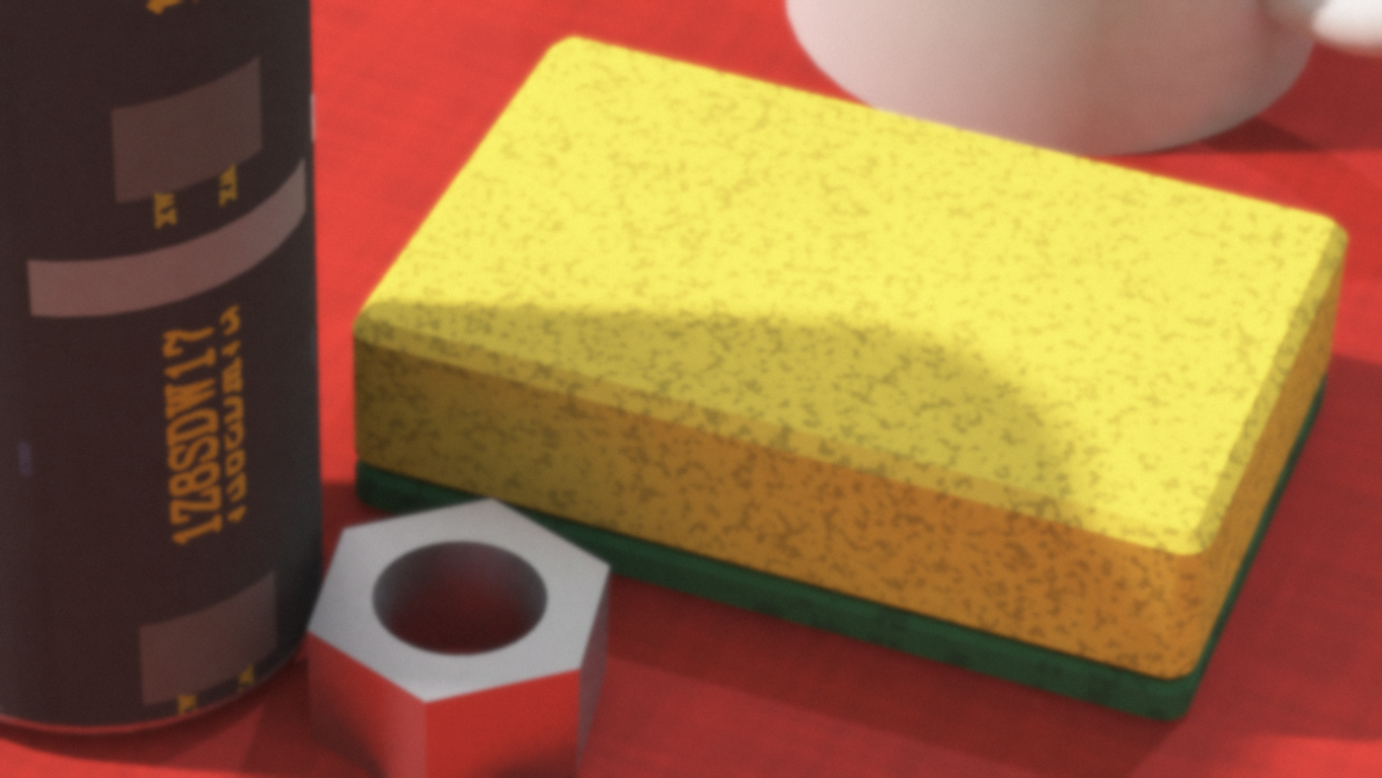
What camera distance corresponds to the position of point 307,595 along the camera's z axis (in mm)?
552

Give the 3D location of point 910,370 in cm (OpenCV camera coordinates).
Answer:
(2.6, -0.2, 56.0)

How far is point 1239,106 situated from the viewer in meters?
0.652

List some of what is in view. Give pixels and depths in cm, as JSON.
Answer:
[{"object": "nut", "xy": [458, 603], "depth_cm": 55.7}]

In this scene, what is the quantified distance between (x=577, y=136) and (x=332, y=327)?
0.142 ft

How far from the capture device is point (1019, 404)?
55.5 centimetres

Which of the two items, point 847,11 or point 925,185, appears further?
point 847,11

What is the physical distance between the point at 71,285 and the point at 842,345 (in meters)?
0.106

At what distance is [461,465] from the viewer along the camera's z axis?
0.570 metres

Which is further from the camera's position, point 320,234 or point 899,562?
point 320,234

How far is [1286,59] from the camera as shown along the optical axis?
0.656 meters

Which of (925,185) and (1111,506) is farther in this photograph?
(925,185)

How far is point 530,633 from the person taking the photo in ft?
1.766

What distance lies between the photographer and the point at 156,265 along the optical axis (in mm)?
502

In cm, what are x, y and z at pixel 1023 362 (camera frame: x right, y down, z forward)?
(4.0, -0.3, 56.2)

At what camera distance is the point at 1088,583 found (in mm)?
545

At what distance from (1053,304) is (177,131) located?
127mm

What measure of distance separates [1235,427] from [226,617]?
0.122 metres
